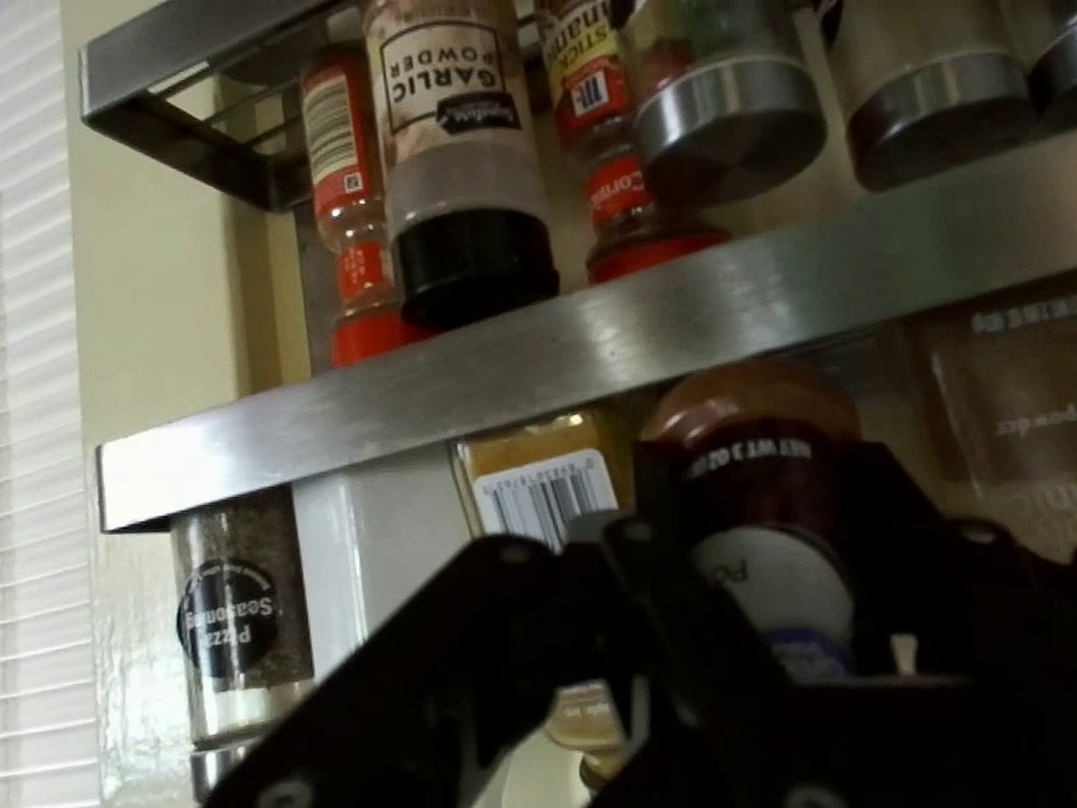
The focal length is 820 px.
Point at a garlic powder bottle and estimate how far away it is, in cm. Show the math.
Location: (461, 147)
Opposite edges: (385, 169), (534, 144)
Apparent span = √((534 − 385)² + (169 − 144)²) = 151 px
Physical span ≈ 4.0 cm
Depth = focal length × physical span ÷ apparent span = 820 × 4.0 ÷ 151 = 21.7 cm
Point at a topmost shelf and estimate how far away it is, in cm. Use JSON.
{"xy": [576, 348], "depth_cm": 17.8}
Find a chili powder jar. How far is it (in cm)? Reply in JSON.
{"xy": [1046, 427], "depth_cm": 15.6}
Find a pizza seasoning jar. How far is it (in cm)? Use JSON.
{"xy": [244, 617], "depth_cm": 22.4}
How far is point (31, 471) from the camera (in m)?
0.490
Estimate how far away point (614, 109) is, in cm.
22.6
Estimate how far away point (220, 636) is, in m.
0.223
